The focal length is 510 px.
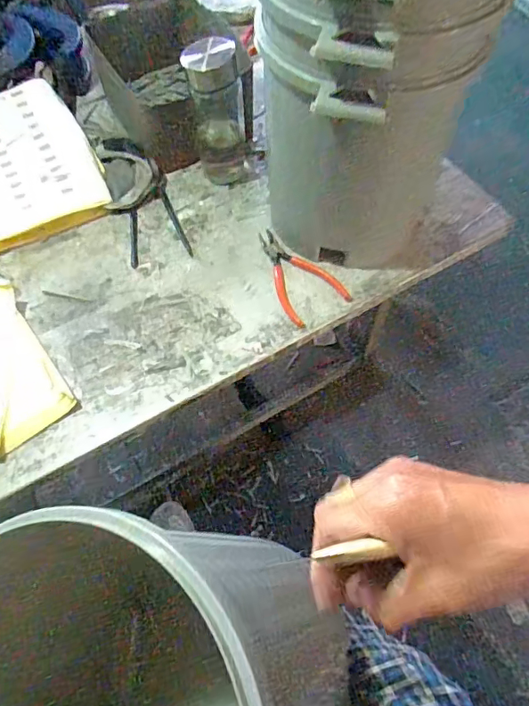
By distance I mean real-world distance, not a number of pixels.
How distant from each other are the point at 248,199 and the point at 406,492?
597 millimetres

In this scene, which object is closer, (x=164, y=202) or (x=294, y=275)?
(x=294, y=275)

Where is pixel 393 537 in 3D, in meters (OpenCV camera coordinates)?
(0.056, 0.080, 0.223)

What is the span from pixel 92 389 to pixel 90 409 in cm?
2.6

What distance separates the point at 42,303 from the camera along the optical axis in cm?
66.1

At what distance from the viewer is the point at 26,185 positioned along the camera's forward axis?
0.734 m

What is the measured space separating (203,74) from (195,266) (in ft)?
0.775

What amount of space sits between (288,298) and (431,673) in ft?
1.392

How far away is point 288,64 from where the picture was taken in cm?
47.8

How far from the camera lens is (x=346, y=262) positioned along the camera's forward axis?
2.213 ft

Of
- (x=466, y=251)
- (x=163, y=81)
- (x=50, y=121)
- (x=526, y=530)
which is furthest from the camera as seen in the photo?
(x=163, y=81)

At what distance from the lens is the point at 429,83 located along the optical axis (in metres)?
0.510

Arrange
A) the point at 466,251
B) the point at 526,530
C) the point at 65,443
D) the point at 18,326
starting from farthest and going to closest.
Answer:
1. the point at 466,251
2. the point at 18,326
3. the point at 65,443
4. the point at 526,530

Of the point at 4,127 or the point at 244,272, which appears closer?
the point at 244,272

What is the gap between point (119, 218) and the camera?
740 millimetres

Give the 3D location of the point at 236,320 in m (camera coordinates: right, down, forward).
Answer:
(-0.035, -0.041, 0.646)

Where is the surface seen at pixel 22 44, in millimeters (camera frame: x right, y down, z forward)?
(-407, -519, 862)

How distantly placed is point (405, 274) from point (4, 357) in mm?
509

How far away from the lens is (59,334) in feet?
2.081

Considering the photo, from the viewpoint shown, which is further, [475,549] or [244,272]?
[244,272]

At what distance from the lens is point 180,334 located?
0.631 meters

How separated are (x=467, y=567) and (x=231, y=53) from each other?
2.058ft

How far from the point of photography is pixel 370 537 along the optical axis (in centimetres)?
22.7
